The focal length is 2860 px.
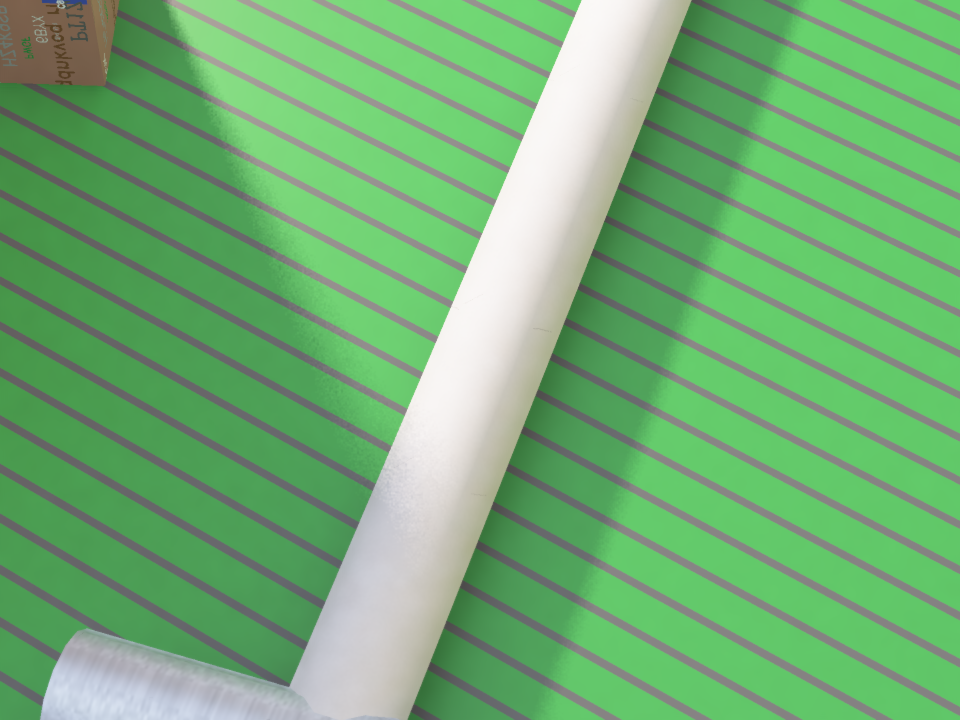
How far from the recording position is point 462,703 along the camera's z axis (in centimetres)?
59.0

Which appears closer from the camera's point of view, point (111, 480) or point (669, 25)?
point (111, 480)

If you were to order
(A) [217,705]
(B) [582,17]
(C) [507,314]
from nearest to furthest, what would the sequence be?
(A) [217,705]
(C) [507,314]
(B) [582,17]

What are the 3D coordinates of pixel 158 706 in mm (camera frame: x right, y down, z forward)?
(-63, 68, 561)

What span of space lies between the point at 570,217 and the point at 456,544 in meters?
0.09

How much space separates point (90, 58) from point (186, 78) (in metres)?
0.02

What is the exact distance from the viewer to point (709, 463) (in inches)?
24.63

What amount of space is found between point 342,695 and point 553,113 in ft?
0.52

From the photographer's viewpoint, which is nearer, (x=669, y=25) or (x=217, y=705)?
(x=217, y=705)

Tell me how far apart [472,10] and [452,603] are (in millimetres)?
180

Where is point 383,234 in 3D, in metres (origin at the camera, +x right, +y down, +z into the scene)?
(-0.022, -0.029, 0.664)

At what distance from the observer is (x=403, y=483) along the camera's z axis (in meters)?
0.59

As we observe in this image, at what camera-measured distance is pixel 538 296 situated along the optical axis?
0.62 meters

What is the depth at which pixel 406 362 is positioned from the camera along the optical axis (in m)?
0.64

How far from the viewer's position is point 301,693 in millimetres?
565

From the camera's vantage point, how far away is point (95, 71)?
2.255 ft

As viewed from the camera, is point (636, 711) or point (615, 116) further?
point (615, 116)

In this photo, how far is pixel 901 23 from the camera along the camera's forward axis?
70.3 cm

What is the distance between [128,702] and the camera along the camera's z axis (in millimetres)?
562

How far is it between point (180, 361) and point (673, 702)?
0.456 ft

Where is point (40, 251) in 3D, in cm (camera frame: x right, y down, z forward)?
(-10.2, -2.5, 66.2)

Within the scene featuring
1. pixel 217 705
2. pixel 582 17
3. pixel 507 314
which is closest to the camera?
pixel 217 705

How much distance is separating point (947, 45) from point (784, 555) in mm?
155
